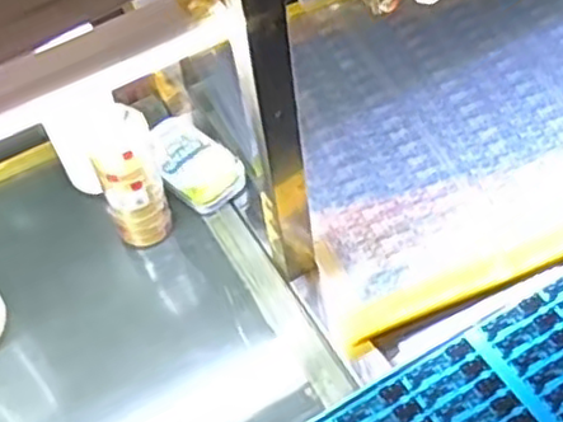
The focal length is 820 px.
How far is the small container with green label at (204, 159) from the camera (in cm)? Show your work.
Endpoints: (152, 128), (232, 199)
Real size ~ 10.2 cm
Apparent size = sqrt((232 - 152)**2 + (199 - 128)**2) = 107 px
Distance = focal length * real size / apparent size = 820 * 10.2 / 107 = 78.2 cm
